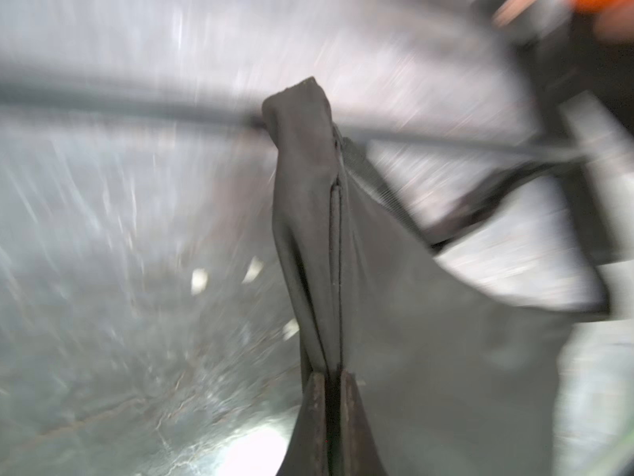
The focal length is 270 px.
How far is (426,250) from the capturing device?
20.2 cm

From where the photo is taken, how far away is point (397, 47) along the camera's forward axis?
0.250 metres

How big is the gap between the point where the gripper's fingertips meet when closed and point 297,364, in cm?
6.8

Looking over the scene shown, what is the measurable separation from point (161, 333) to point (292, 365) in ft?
0.232

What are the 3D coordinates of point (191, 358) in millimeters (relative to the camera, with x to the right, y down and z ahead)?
(-64, 58, 141)

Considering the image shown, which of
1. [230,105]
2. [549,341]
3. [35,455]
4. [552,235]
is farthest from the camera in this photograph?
[552,235]

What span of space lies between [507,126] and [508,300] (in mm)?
187

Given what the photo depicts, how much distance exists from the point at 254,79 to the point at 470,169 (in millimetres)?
205

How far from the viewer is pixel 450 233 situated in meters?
0.220

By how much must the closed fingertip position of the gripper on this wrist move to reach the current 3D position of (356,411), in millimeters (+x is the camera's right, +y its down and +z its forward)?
(5, -4, -21)

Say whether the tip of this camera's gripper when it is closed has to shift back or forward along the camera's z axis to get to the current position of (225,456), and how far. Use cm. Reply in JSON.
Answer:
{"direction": "forward", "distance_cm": 4.2}

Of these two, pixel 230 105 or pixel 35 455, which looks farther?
pixel 230 105

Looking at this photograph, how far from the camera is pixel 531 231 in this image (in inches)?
10.41

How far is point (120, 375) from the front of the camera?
130mm

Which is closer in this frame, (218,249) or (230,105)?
(218,249)

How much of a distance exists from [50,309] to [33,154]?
0.232 feet

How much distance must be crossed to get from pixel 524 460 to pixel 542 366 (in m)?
0.075

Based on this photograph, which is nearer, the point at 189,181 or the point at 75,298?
the point at 75,298

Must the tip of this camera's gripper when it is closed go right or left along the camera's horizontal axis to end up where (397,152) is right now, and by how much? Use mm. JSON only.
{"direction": "right", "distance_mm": 62}

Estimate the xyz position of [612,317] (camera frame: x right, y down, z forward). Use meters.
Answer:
(0.346, 0.087, 0.290)

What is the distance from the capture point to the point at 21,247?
0.421ft

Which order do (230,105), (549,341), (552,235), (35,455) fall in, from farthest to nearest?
1. (552,235)
2. (549,341)
3. (230,105)
4. (35,455)

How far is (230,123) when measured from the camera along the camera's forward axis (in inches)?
6.85

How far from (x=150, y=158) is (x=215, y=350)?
0.345ft

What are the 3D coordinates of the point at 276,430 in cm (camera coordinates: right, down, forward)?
(-2.2, 9.8, 14.7)

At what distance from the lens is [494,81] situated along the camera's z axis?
0.300m

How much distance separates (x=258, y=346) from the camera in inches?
6.03
